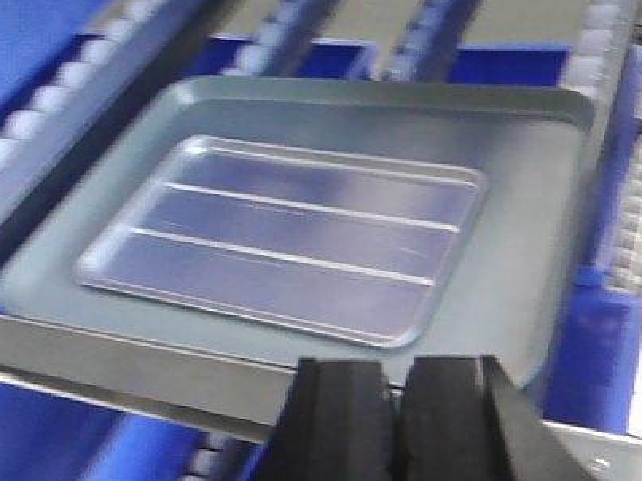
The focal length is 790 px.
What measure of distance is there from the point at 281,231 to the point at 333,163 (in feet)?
0.237

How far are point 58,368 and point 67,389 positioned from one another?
13 millimetres

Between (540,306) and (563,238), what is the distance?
0.173 feet

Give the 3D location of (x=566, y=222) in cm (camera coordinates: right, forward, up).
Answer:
(14.9, 46.3, 1.1)

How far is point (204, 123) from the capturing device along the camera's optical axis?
24.72 inches

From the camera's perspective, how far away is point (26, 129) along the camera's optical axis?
0.654 meters

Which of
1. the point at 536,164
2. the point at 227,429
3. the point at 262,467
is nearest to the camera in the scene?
the point at 262,467

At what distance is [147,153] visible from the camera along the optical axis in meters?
0.606

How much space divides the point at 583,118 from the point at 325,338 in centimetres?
23.4

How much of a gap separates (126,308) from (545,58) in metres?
0.956

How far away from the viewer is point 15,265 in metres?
0.536

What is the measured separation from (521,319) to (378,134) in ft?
0.665

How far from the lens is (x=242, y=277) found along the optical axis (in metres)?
0.497

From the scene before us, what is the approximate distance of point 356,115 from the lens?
1.950 feet

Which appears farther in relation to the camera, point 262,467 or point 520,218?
point 520,218

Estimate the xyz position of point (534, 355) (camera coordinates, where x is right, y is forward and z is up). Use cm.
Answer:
(11.1, 40.4, -6.0)

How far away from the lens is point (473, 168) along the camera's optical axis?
1.694 ft

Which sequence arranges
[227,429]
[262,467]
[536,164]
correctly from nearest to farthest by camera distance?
[262,467] < [227,429] < [536,164]

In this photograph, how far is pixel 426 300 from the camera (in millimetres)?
446

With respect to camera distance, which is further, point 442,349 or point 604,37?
point 604,37

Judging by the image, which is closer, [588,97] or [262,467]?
[262,467]

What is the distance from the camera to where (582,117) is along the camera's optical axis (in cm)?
51.7

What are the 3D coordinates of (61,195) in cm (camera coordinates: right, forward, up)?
(-20.1, 62.9, 3.6)
